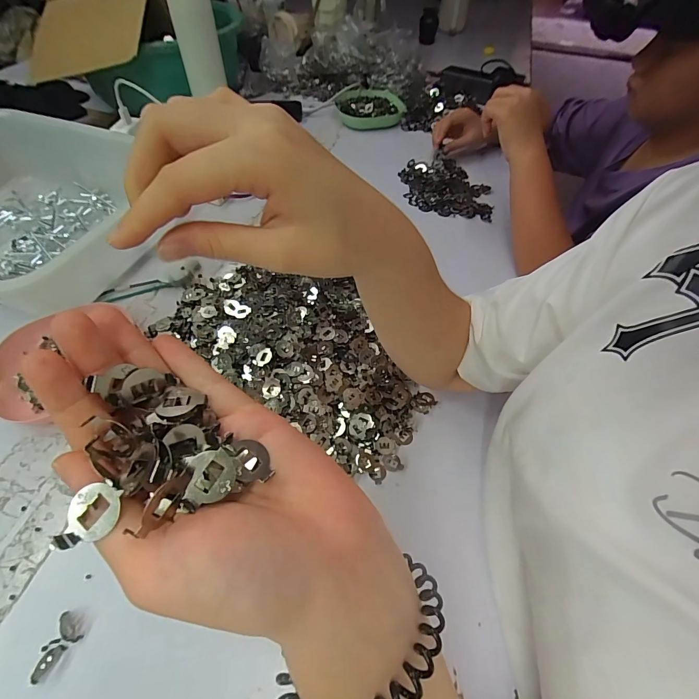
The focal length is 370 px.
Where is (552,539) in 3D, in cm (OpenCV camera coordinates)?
(10.8, 10.1, 19.5)

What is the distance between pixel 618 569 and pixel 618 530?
0.64 inches

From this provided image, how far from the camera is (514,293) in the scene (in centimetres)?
27.9

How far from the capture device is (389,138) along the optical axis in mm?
773

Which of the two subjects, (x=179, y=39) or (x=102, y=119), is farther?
(x=102, y=119)

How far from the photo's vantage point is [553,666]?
0.182 metres

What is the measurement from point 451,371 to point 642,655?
0.205 meters

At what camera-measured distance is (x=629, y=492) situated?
6.77 inches

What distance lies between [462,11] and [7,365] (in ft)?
5.177

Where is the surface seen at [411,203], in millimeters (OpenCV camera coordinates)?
(104, -244, 616)

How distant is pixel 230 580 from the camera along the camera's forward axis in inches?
4.08

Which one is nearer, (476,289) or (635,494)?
(635,494)

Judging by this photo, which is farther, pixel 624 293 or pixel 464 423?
pixel 464 423

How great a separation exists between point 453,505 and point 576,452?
0.510 ft

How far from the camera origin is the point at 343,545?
120 millimetres

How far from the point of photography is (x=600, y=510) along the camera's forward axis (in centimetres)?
17.9

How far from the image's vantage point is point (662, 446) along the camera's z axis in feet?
0.553

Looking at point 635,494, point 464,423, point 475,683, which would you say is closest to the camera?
point 635,494

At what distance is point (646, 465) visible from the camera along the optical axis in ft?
0.560

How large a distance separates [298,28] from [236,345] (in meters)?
1.113

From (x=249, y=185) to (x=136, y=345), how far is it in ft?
0.255

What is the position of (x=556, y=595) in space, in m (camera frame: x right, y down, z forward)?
(0.105, 0.124, 0.185)

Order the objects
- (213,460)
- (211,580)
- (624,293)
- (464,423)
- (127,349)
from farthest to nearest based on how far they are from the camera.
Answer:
(464,423)
(624,293)
(127,349)
(213,460)
(211,580)
